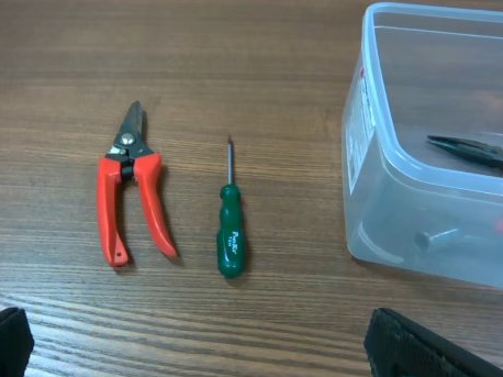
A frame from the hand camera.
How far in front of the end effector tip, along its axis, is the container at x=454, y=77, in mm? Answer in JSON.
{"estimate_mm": 234}
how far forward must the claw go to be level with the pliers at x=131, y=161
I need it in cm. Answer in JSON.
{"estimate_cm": 20.1}
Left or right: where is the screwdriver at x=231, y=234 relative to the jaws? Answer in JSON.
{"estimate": "right"}
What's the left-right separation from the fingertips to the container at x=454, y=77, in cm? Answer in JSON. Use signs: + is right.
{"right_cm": 20.8}
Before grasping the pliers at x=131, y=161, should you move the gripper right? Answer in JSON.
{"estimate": false}
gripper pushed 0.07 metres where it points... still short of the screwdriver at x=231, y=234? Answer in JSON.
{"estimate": true}
